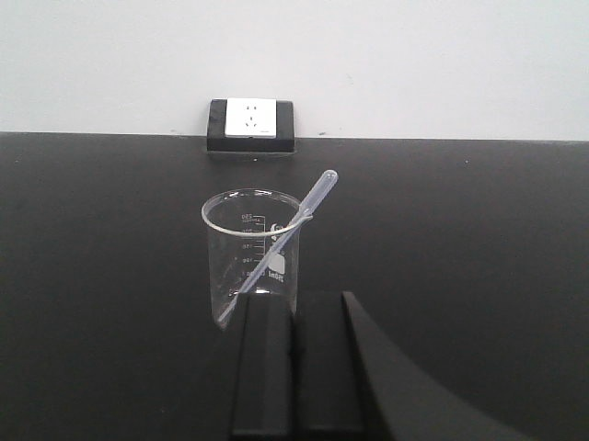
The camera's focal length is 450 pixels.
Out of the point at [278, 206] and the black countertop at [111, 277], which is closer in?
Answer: The point at [278, 206] is in front.
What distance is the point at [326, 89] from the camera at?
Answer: Around 82.9 centimetres.
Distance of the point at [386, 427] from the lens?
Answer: Approximately 6.5 centimetres.
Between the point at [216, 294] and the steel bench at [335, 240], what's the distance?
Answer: The camera can't see the steel bench from here.
